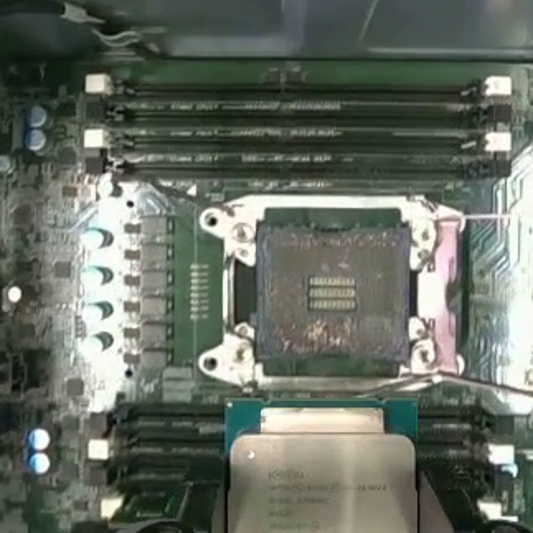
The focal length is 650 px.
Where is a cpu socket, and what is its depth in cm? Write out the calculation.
Pixel: (339, 283)
Edge pixels: (226, 291), (450, 294)
Span in pixels = sqrt((450 - 226)**2 + (294 - 291)**2) = 224 px
Real span ~ 8.6 cm
Depth = focal length * real span / span in pixels = 650 * 8.6 / 224 = 25.0 cm
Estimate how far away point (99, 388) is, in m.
0.26
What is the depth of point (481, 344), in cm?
25.6
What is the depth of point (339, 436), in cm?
14.6
